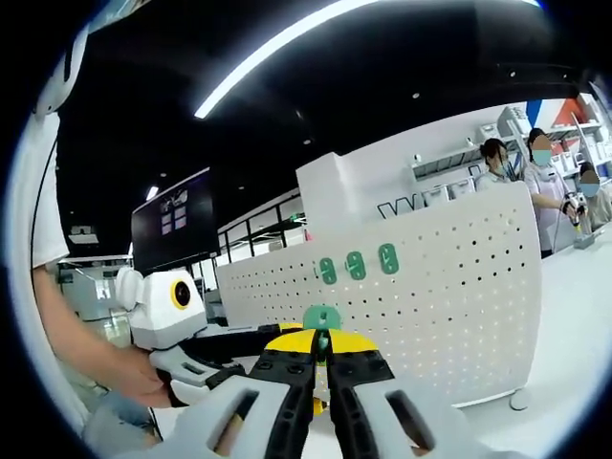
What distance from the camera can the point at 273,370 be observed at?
62 millimetres

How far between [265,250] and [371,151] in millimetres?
3197

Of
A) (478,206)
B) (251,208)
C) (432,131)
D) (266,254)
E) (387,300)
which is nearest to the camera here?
(478,206)

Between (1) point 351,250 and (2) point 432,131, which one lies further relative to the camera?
(2) point 432,131

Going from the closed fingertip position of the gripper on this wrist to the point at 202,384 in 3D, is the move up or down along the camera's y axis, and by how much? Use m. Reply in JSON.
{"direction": "down", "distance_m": 0.045}

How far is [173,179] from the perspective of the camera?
236.8cm

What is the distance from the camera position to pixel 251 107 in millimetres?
1886

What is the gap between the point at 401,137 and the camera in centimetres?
252.4

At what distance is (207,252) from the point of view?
646mm

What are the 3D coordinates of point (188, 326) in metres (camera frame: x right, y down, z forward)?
(-0.116, 0.083, 0.141)

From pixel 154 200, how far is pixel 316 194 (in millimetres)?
2466

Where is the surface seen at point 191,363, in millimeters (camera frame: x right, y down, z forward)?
(-90, 92, 102)

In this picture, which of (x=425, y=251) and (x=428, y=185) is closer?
(x=425, y=251)

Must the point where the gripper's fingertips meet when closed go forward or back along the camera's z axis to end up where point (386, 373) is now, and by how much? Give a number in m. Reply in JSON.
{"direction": "back", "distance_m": 0.069}

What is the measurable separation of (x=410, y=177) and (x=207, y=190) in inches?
101.53

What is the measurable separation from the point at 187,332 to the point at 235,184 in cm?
362.4

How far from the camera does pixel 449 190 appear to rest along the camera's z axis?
1802 mm

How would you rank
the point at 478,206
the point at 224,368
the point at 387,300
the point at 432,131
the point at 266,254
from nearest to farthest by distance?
the point at 224,368
the point at 478,206
the point at 387,300
the point at 266,254
the point at 432,131

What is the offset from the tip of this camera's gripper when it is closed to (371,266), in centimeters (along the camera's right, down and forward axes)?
(6.9, -0.8, 16.7)

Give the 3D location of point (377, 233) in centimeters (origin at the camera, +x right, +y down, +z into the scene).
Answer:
(8.8, -0.2, 29.0)

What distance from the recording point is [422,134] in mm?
2347

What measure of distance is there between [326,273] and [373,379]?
279 mm

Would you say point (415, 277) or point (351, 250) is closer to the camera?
point (415, 277)

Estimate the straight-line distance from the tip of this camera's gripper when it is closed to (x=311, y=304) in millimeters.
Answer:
238

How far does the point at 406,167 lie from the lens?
252.3 centimetres

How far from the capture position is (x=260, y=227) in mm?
4636

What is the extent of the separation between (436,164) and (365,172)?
1.10m
